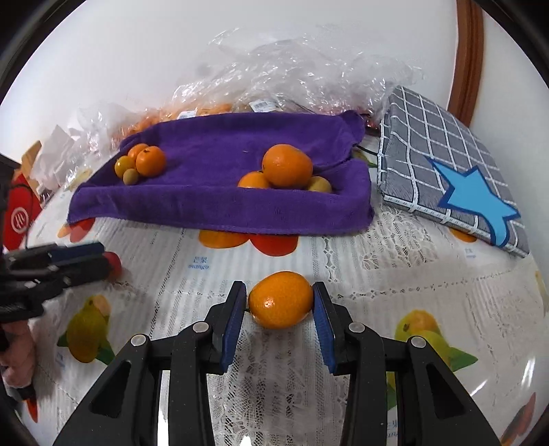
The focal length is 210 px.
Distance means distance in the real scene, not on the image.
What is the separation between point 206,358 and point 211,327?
0.049ft

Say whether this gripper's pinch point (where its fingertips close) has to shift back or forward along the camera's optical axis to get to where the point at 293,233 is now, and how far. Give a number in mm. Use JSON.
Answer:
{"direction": "forward", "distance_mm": 31}

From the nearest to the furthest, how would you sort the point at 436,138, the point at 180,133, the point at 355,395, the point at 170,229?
the point at 355,395 < the point at 170,229 < the point at 436,138 < the point at 180,133

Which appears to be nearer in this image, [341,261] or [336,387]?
[336,387]

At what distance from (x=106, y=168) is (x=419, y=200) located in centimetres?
38.8

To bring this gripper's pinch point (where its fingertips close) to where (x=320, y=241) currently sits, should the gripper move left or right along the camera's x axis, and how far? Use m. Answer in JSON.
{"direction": "right", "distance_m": 0.032}

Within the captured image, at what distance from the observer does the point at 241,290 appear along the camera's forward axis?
108 mm

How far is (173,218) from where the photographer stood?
0.17 metres

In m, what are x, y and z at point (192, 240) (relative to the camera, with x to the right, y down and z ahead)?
(-0.072, 0.006, 0.167)

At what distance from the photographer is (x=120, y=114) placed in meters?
0.31

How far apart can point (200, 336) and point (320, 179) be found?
146 mm

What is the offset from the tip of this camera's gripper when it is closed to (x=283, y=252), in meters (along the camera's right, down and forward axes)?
(0.003, -0.022, 0.028)

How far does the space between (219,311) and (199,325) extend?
1.4 cm

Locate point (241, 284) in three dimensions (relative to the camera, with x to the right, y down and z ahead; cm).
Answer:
(-2.0, 2.8, 11.1)

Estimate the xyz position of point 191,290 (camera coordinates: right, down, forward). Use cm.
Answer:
(-6.0, 4.0, 13.6)

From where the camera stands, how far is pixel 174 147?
29.3 cm

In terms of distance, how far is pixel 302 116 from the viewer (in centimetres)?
27.7

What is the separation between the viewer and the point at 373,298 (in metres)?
0.13

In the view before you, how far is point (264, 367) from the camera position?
3.99 inches

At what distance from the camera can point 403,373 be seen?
58mm

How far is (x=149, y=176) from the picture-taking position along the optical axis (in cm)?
22.7

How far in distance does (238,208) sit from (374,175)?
168 mm

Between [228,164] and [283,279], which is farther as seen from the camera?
[228,164]

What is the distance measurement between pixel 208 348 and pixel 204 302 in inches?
2.53

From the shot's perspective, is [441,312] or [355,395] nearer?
[355,395]

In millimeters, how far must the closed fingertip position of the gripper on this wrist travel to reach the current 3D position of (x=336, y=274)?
43

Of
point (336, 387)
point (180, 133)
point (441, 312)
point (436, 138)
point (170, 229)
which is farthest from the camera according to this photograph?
point (180, 133)
